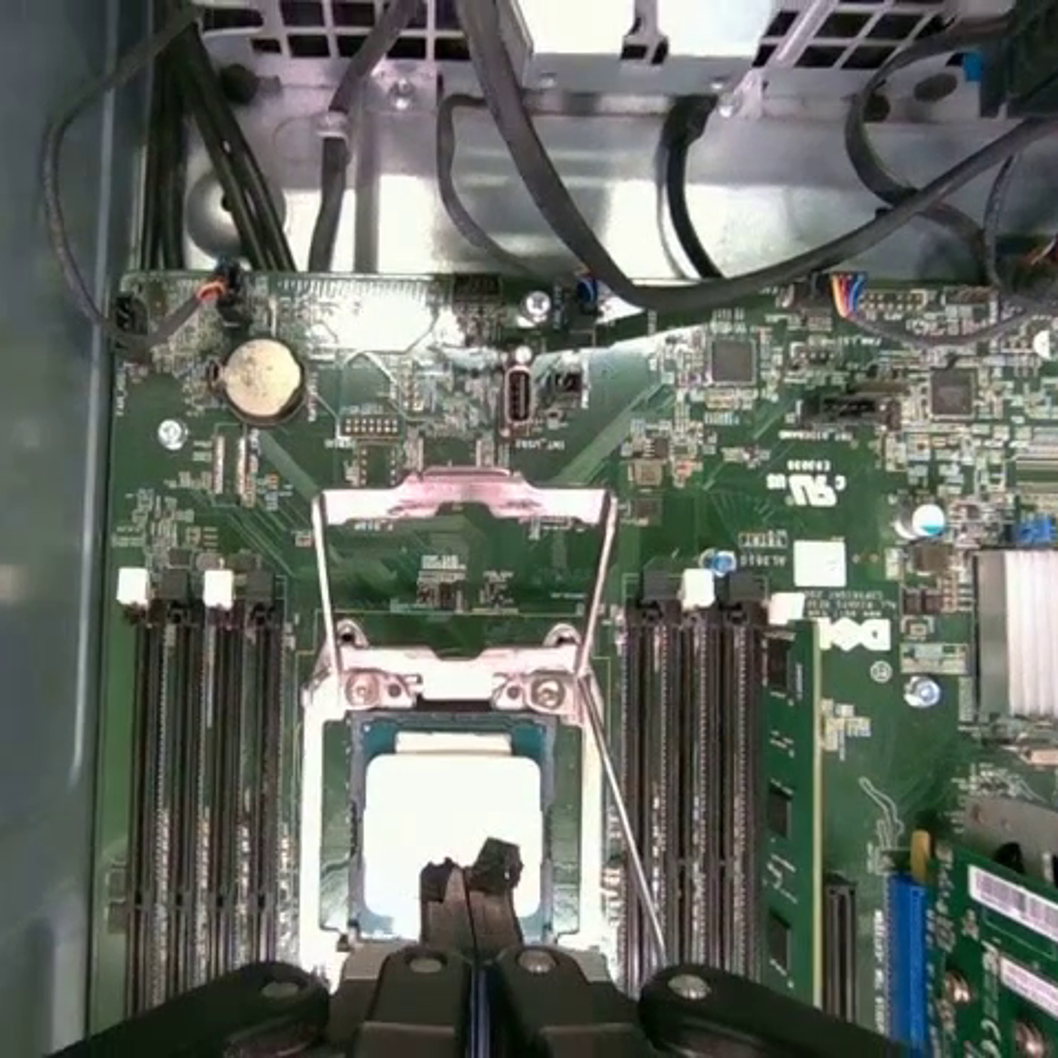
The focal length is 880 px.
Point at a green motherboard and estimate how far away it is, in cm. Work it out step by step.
Position in the image: (580, 474)
Opposite edges: (105, 648), (979, 672)
Span in pixels = sqrt((979 - 105)^2 + (672 - 648)^2) = 874 px
Physical span ≈ 22.6 cm
Distance = focal length * physical span / span in pixels = 880 * 22.6 / 874 = 22.8 cm
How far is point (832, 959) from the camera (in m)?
0.216
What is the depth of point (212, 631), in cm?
22.1
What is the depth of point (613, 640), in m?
0.225
